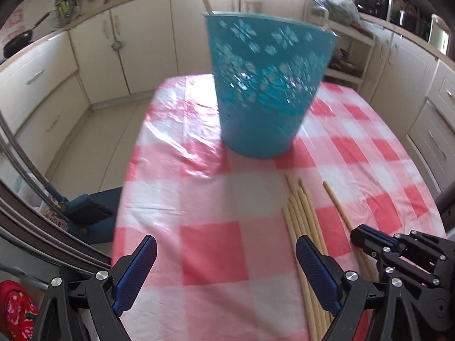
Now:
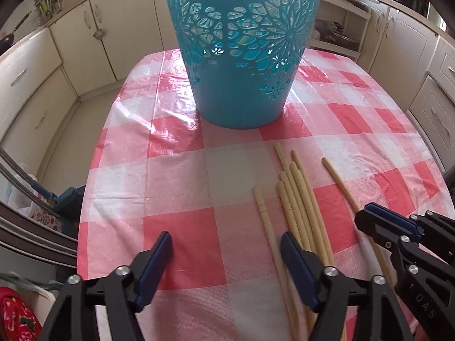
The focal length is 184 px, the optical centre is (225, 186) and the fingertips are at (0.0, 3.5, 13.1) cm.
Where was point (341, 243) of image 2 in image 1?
[336, 252]
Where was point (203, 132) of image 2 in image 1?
[228, 159]
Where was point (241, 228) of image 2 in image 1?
[261, 237]
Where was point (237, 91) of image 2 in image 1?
[260, 129]
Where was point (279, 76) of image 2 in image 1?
[294, 118]
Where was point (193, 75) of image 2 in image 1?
[225, 112]
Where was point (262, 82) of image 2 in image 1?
[281, 123]
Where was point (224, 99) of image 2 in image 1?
[249, 134]
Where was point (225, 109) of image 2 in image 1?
[249, 142]
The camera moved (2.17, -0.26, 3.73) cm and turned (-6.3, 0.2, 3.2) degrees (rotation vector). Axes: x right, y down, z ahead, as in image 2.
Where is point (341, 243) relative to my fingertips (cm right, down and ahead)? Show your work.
Match in image 1: (336, 252)
Lens distortion: too large to triangulate
Depth by eye ~ 11.6 cm
Right of the camera ~ 9.0 cm
Down from the camera ~ 4.4 cm
From the fingertips = (right, down, depth) - fingertips = (9.0, 4.4, 11.6) - (0.0, 3.5, 13.1) = (9.0, 0.9, -1.5) cm
Between the fingers? no
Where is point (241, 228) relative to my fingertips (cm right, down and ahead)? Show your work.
Match in image 1: (261, 237)
Lens distortion: small
Corrected for the turn = (261, 237) rotated by (6.3, -0.2, -3.2) degrees = (262, 214)
Shift in x = 262 - 241 = 21 px
Pixels from centre = 262 - 225 = 37 px
Depth = (focal length * move right - pixels from centre * move ahead) / shift = (184 * 2.17 - 37 * 3.73) / 21 = (399.28 - 138.01) / 21 = 261.27 / 21 = 12.4 cm
Right of the camera = (x - centre x) * depth / focal length = (241 - 225) * 12.4 / 184 = 1.1 cm
Down from the camera = (y - centre y) * depth / focal length = (228 - 186) * 12.4 / 184 = 2.8 cm
From the fingertips = (right, down, depth) - fingertips = (1.1, 2.8, 12.4) - (0.0, 3.5, 13.1) = (1.1, -0.7, -0.7) cm
Between the fingers? yes
